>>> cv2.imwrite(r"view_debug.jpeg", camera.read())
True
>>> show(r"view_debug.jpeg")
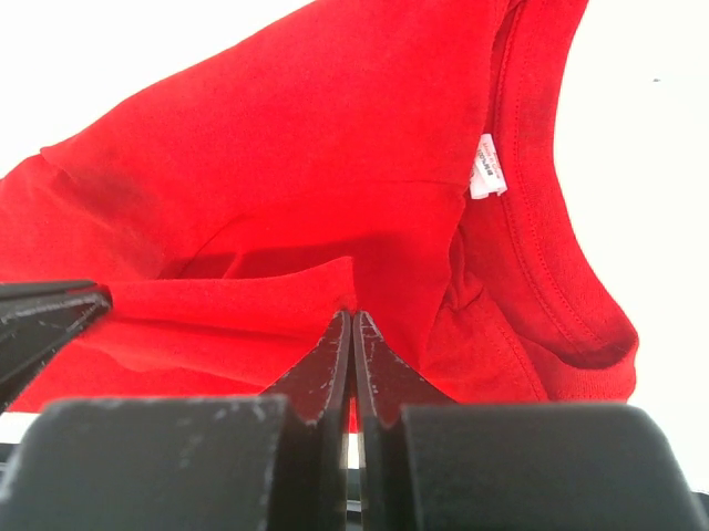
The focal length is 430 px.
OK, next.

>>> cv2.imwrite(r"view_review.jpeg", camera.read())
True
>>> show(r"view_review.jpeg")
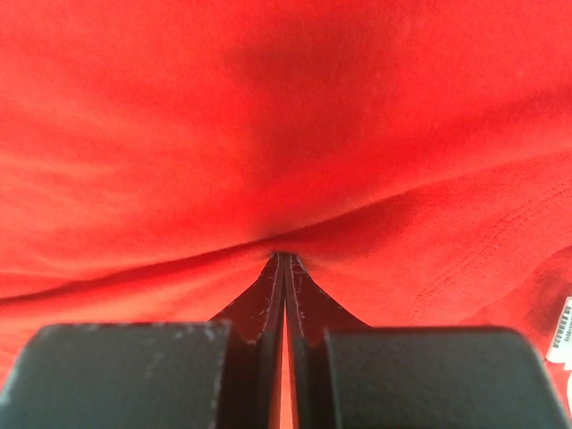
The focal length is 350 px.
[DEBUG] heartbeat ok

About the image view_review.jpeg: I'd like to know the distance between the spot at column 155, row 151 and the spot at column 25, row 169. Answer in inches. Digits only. 1.9
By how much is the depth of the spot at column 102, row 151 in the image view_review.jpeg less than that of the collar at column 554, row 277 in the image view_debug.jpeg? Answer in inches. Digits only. 2.7
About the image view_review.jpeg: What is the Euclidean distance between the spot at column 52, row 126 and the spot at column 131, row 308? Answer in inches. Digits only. 3.6
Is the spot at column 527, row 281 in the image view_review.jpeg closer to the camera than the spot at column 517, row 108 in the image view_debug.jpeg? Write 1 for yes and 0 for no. 1
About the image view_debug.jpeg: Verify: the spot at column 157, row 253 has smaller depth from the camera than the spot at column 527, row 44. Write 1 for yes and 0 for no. 0
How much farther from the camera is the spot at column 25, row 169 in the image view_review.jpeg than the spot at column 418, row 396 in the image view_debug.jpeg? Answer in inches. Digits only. 1.8
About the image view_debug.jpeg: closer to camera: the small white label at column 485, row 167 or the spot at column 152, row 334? small white label at column 485, row 167
